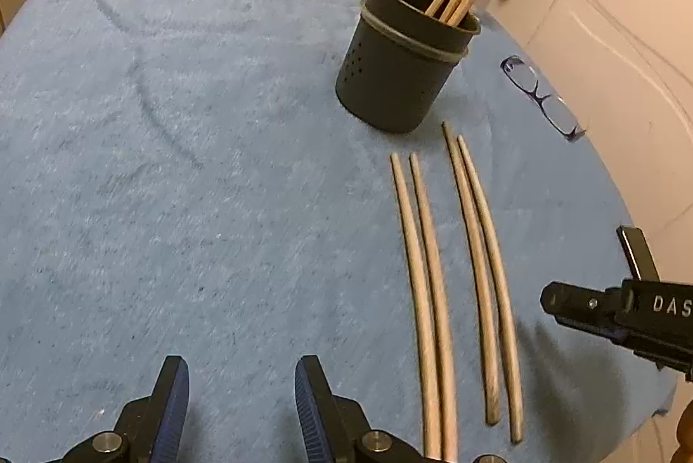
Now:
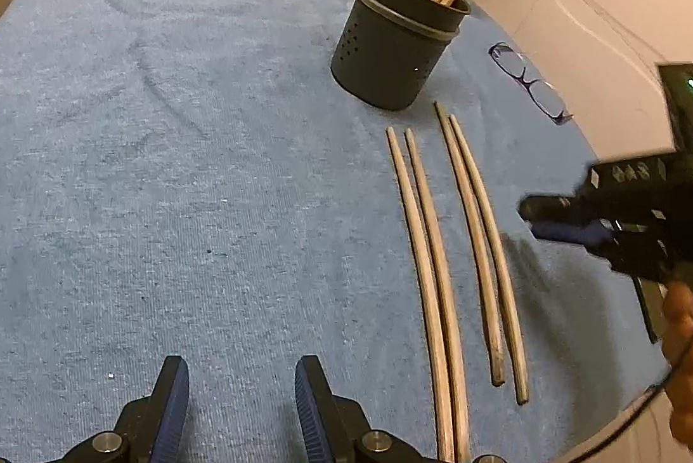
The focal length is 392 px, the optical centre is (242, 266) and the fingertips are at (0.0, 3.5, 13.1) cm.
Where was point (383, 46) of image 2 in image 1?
[388, 67]
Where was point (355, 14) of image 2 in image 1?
[359, 34]
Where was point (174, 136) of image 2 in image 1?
[168, 166]
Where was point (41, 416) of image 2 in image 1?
[36, 445]
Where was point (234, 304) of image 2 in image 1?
[224, 344]
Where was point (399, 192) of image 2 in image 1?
[400, 222]
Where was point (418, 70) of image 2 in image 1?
[424, 93]
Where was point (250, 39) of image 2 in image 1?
[251, 59]
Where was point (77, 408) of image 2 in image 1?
[69, 440]
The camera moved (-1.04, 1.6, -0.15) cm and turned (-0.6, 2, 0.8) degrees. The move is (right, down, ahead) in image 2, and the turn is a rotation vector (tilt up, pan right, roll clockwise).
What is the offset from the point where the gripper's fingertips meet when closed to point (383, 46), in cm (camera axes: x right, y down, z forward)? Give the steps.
Same point in image 1: (388, 67)
Lens distortion: too large to triangulate
Depth by eye ≈ 21.7 cm
Right of the camera ≈ 9.3 cm
Down from the camera ≈ -14.6 cm
From the fingertips = (right, down, depth) - fingertips = (9.3, -14.6, 21.7) - (0.0, 3.5, 13.1) = (9.3, -18.1, 8.6) cm
Between the fingers? no
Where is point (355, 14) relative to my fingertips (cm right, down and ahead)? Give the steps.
Same point in image 1: (359, 34)
Lens distortion: too large to triangulate
Depth by eye ≈ 21.9 cm
Right of the camera ≈ 7.7 cm
Down from the camera ≈ -17.2 cm
From the fingertips = (right, down, depth) - fingertips = (7.7, -17.2, 21.9) - (0.0, 3.5, 13.1) = (7.7, -20.7, 8.8) cm
Between the fingers? no
